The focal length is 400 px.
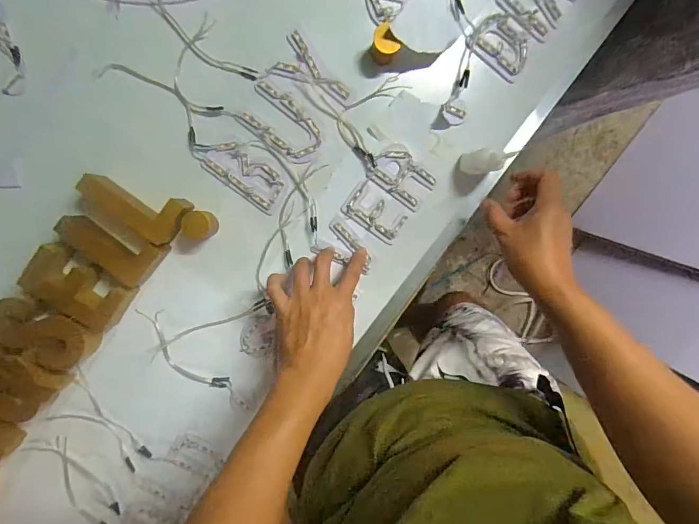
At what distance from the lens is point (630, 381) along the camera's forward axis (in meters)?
0.350

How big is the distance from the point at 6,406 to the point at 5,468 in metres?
0.086

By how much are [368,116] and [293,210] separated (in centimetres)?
15.0

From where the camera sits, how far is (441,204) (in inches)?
20.56

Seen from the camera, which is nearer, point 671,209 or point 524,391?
point 524,391

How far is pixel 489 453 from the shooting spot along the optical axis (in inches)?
13.23

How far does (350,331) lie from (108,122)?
38.6 cm

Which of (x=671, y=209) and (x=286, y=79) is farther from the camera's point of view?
(x=671, y=209)

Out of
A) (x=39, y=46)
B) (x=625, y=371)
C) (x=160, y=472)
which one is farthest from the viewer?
(x=160, y=472)

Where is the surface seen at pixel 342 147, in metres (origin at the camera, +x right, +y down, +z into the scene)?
(-0.008, -0.144, 0.505)

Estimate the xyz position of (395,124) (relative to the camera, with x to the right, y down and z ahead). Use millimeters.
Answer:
(57, -172, 502)

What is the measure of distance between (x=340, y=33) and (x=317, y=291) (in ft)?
1.019

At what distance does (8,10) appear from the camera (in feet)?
1.514

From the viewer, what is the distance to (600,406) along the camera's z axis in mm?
370

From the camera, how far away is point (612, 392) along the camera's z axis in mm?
359

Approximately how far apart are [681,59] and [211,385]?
30.58 inches

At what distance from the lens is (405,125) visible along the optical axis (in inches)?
19.84

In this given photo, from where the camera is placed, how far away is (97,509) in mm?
533

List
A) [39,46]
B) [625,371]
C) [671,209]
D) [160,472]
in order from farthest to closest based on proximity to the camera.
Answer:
[671,209] → [160,472] → [39,46] → [625,371]

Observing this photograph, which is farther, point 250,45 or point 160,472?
point 160,472

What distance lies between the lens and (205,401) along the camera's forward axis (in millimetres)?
536

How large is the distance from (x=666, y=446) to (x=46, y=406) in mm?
670

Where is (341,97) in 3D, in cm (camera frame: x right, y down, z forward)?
(-1.0, -20.2, 49.4)
